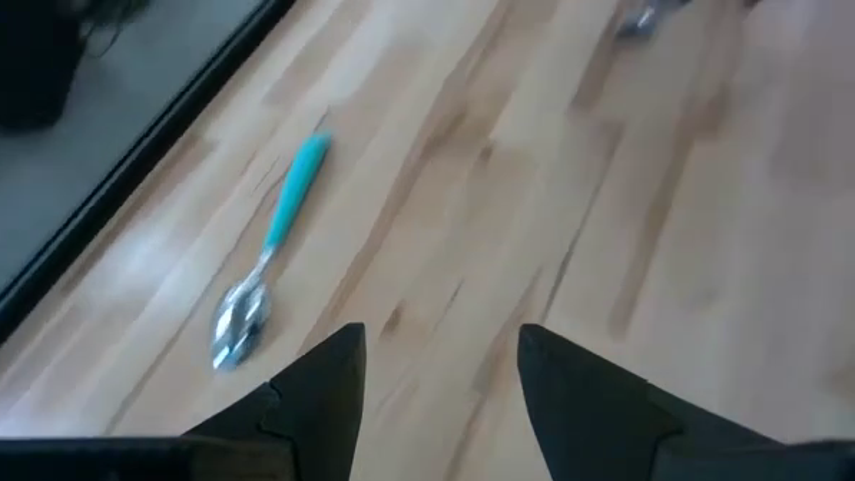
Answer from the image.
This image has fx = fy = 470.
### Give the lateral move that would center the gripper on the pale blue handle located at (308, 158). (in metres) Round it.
Maybe 0.08 metres to the left.

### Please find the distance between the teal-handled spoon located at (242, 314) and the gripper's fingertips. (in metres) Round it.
approx 0.23 metres

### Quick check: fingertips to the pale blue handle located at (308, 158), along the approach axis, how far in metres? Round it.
Approximately 0.27 metres.

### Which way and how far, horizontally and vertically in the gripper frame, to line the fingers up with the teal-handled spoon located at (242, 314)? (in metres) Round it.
Go 0.12 metres to the left and 0.08 metres down.

